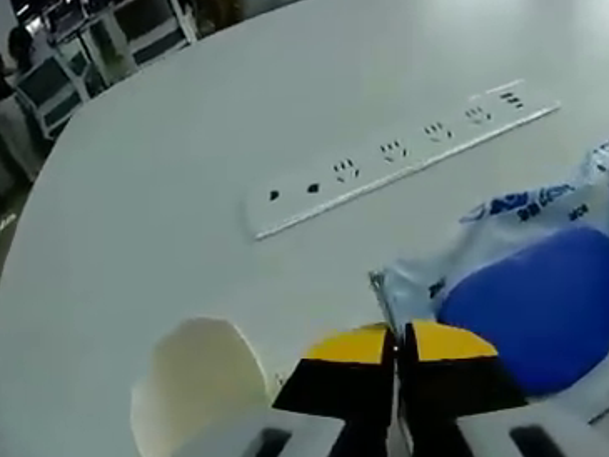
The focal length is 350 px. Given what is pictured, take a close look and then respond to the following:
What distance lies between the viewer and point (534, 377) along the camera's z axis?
0.119 metres

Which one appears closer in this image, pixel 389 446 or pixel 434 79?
pixel 389 446

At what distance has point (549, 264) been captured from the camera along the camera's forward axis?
142 millimetres

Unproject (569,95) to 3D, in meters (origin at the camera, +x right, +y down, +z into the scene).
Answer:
(0.247, -0.121, 0.245)

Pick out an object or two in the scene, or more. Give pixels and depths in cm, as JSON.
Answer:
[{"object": "long white power strip", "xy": [391, 155], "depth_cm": 27.3}, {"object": "white table", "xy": [191, 187], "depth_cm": 33.8}]

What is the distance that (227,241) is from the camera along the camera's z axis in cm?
27.7

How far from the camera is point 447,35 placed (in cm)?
37.7

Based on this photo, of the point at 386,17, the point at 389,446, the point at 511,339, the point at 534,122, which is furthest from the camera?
the point at 386,17

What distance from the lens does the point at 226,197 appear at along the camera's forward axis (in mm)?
309

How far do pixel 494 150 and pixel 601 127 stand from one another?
10.9cm

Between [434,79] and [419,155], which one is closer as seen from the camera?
[419,155]

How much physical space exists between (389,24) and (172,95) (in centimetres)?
36.2

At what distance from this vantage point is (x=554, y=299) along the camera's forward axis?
13.1cm

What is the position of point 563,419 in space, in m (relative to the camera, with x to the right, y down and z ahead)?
(0.047, 0.043, 0.050)

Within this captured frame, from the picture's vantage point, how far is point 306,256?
0.243 meters

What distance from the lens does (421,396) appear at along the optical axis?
74 mm

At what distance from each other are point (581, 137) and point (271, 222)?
0.263 meters

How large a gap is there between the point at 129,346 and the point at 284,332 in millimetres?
137
